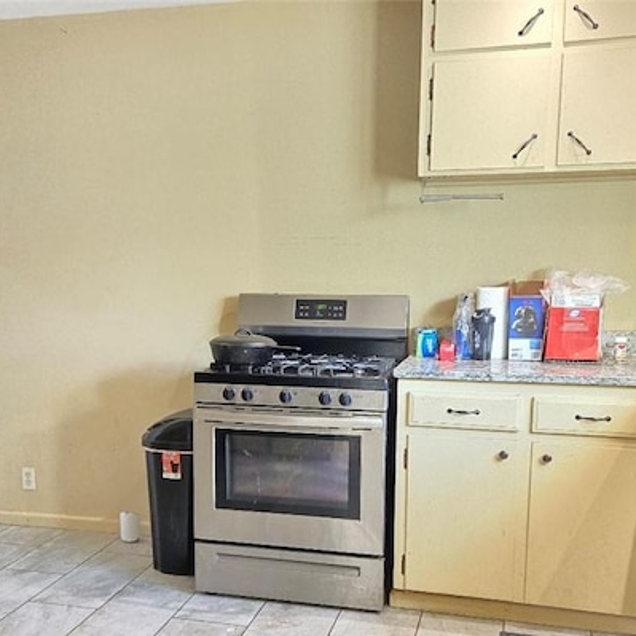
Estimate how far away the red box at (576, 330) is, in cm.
311.9
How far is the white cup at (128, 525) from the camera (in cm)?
385.5
